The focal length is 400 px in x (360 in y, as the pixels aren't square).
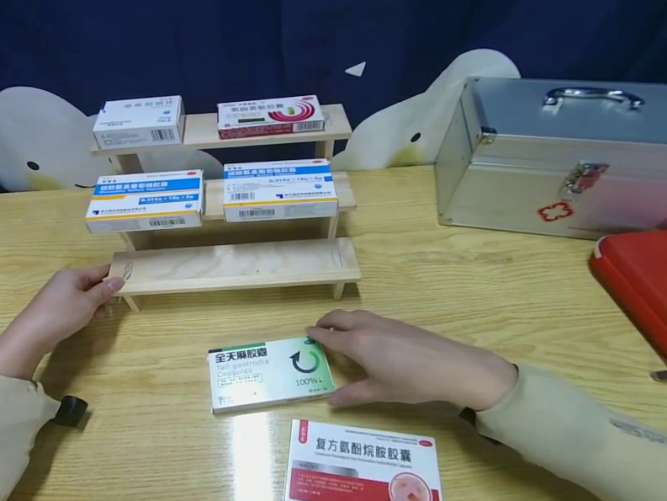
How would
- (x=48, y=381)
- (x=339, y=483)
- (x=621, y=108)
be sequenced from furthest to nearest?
(x=621, y=108)
(x=48, y=381)
(x=339, y=483)

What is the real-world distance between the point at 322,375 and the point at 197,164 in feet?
1.31

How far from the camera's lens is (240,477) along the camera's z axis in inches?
14.37

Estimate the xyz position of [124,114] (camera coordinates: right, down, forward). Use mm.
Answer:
(-230, -169, 412)

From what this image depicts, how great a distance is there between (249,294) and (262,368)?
0.356ft

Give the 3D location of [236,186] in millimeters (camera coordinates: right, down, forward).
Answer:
(-106, -78, 431)

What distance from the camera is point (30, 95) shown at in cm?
46.8

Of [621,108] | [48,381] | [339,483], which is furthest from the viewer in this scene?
[621,108]

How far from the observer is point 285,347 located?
434 millimetres

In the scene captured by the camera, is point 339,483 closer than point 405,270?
Yes

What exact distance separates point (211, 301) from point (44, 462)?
244 millimetres

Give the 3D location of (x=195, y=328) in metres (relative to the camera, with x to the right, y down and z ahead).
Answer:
(-0.162, 0.104, 0.458)

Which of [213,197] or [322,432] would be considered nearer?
[322,432]

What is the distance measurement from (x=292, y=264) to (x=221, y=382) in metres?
0.17

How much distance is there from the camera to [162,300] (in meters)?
0.47

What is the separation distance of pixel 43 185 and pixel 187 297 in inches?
14.03

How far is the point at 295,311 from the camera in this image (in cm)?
48.6

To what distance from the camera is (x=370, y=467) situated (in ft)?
1.21

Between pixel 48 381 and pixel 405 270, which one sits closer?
pixel 48 381

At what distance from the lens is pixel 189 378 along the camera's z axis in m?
0.42

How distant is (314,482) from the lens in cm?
35.2

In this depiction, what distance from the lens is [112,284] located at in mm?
418

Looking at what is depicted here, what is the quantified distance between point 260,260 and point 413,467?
26.9cm
